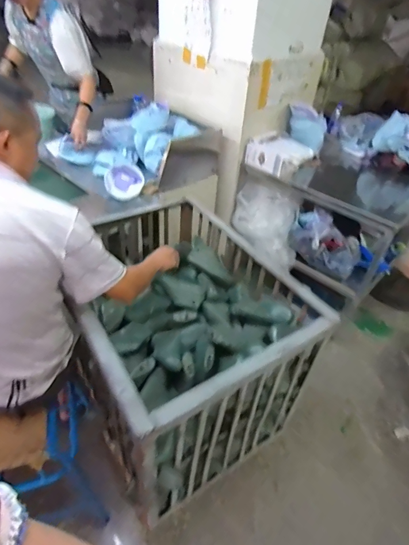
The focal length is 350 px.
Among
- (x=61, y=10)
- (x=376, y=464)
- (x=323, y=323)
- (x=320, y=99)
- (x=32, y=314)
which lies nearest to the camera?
(x=32, y=314)

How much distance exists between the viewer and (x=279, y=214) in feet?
5.928

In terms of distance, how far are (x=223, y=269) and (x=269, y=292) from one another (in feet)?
0.715

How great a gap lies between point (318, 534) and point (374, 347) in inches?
44.18

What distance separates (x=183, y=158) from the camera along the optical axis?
64.92 inches

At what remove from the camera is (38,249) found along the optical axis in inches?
28.85

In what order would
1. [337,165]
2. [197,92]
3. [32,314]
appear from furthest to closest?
[337,165], [197,92], [32,314]

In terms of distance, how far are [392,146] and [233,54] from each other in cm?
92.3

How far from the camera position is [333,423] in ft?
4.985

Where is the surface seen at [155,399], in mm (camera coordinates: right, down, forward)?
(-124, 318, 874)

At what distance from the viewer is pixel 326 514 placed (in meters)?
1.243

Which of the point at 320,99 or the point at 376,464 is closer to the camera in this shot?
the point at 376,464

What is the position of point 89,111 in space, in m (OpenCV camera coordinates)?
(-0.584, -0.820, 1.772)

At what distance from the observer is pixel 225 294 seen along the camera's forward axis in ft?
4.136

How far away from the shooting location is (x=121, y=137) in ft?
5.536

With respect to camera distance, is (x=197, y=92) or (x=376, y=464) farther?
(x=197, y=92)

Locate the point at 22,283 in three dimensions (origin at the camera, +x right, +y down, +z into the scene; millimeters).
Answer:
(-400, 25, 767)

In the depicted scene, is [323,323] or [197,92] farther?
[197,92]

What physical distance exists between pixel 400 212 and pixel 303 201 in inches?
22.83

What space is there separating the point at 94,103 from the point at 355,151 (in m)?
1.499

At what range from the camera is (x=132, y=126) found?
1.743 m

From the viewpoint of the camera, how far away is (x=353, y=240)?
174.5 cm

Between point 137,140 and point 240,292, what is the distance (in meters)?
0.939
